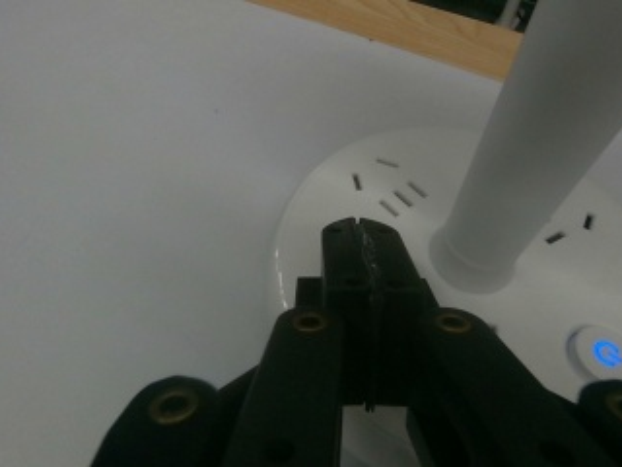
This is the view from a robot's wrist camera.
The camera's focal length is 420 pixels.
Between the point at (146, 279) and the point at (358, 115), what's closest to the camera? Answer: The point at (146, 279)
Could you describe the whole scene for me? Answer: A dark gripper reaches in from the bottom of the view over a pale, plain surface. In front of it is a round, glossy white base with small slots, a thick white post rising from it and a round button lit with a blue power symbol. A light wood-colored edge runs across the top, with a darker area beyond it.
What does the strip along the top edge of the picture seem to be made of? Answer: It seems to be made of light-colored wood or a wood-look material.
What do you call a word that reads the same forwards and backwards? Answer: It is called a palindrome.
Order the white stem at (545, 137) and the point at (615, 275) by distance to the camera: which is closest? Answer: The white stem at (545, 137)
Checking: how far is the point at (397, 294) from my camera right now in mm? Answer: 74 mm
Give me the depth of the button at (605, 353). Answer in mm. Answer: 106 mm
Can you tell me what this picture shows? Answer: A black gripper is held above a round white base with a thick white post and a glowing blue power symbol.
